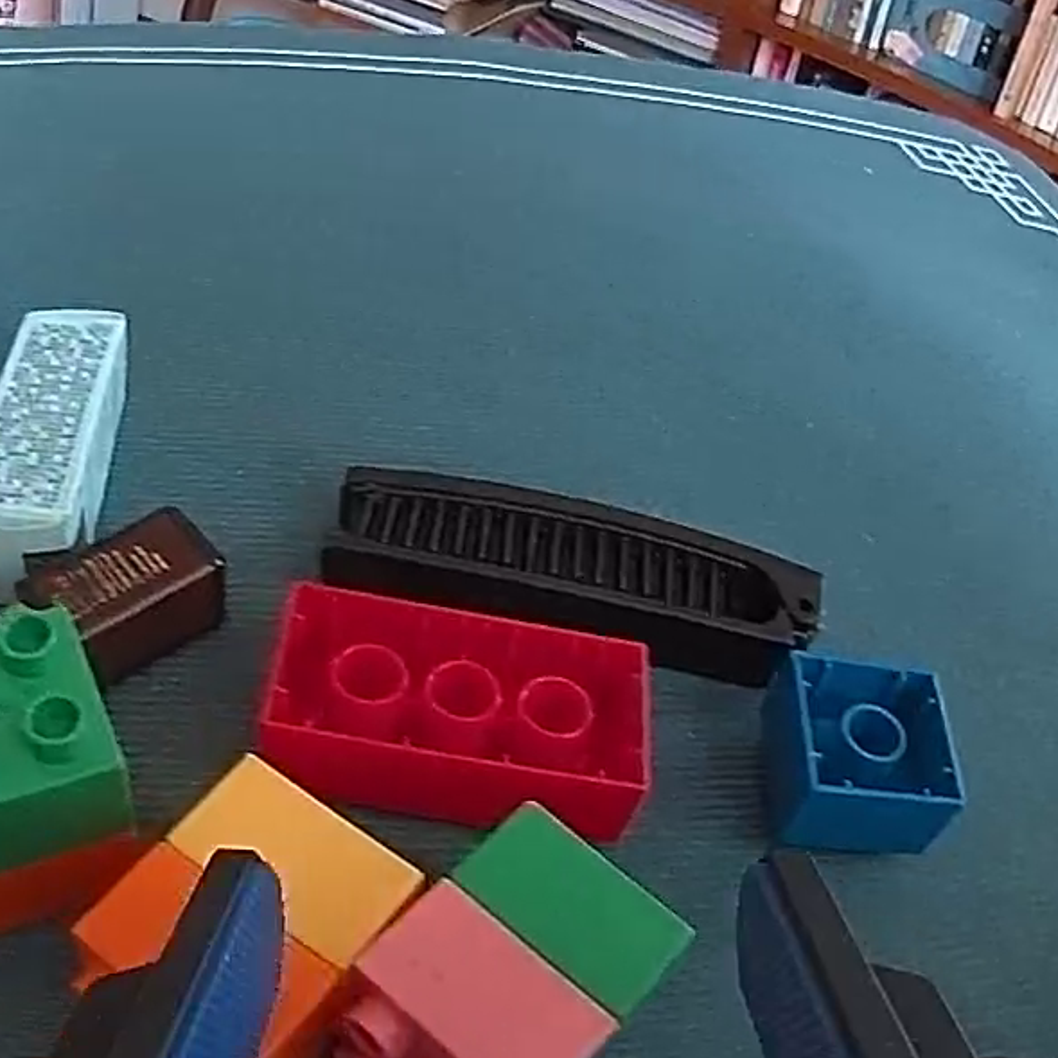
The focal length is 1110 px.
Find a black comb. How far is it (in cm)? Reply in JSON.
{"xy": [573, 564], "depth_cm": 21.5}
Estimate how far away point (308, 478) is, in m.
0.237
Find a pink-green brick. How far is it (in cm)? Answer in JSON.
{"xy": [511, 974], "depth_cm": 13.9}
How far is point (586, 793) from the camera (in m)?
0.176
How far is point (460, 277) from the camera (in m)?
0.308
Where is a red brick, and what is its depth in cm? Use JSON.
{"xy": [457, 708], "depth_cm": 18.6}
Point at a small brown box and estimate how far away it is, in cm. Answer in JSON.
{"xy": [128, 590], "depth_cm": 18.5}
